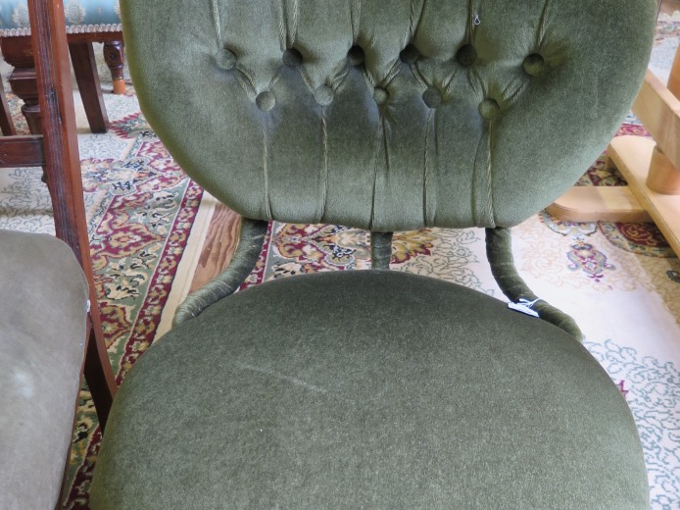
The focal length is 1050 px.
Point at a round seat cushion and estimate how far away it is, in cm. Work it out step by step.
Position in the image: (372, 484)
Endpoints: (99, 468), (645, 504)
Size in pixels = √((645 - 99)² + (504 - 468)²) = 547 px
Actual size ≈ 48.7 cm
Distance = focal length × actual size / size in pixels = 1050 × 48.7 / 547 = 93.5 cm
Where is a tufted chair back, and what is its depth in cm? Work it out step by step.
Position in the image: (385, 41)
Endpoints: (124, 29), (646, 49)
Size in pixels = √((646 - 124)² + (49 - 29)²) = 522 px
Actual size ≈ 53.5 cm
Distance = focal length × actual size / size in pixels = 1050 × 53.5 / 522 = 107.6 cm
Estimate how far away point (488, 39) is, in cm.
109.3
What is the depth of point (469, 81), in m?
1.131
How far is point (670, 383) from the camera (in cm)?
163.4
